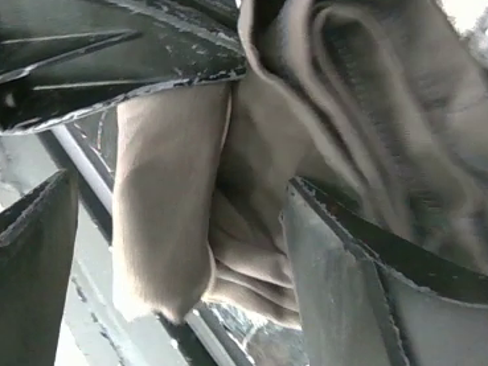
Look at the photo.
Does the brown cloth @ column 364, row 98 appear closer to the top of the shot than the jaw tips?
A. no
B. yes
B.

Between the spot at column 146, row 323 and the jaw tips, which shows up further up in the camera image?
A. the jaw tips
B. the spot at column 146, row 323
A.

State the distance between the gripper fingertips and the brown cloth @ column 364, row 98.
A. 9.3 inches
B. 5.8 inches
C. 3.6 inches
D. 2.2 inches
D.

